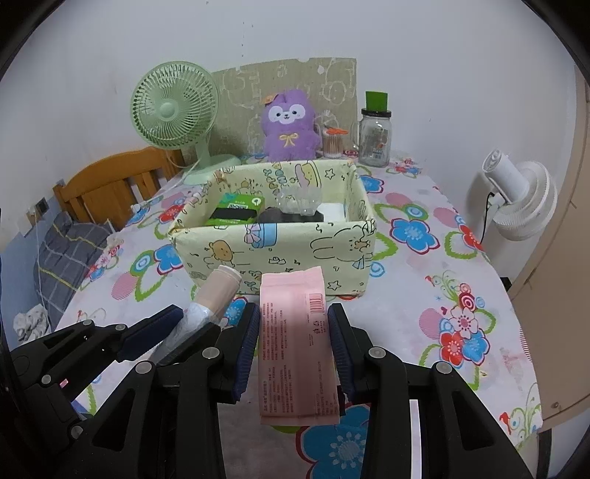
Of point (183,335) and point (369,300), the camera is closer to point (183,335).
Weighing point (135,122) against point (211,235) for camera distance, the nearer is point (211,235).
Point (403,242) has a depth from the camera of 29.9cm.
